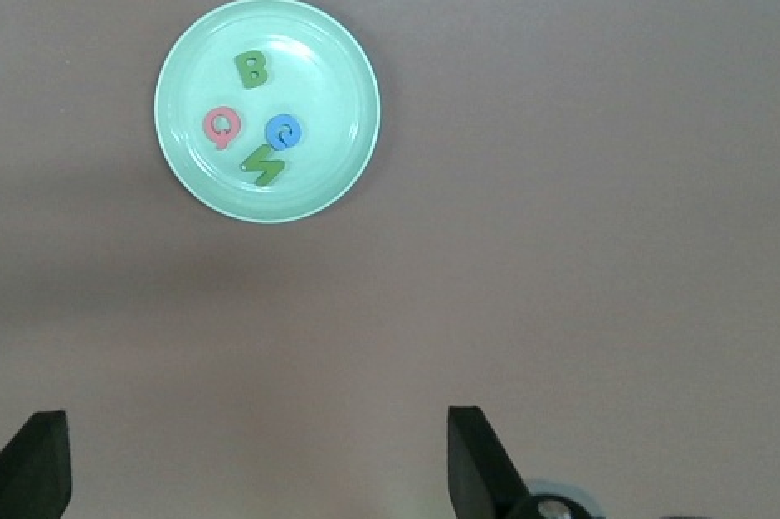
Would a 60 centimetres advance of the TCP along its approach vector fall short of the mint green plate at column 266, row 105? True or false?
False

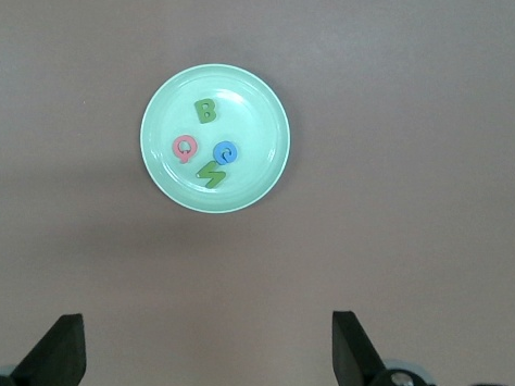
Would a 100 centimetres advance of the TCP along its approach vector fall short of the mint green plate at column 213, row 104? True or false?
False

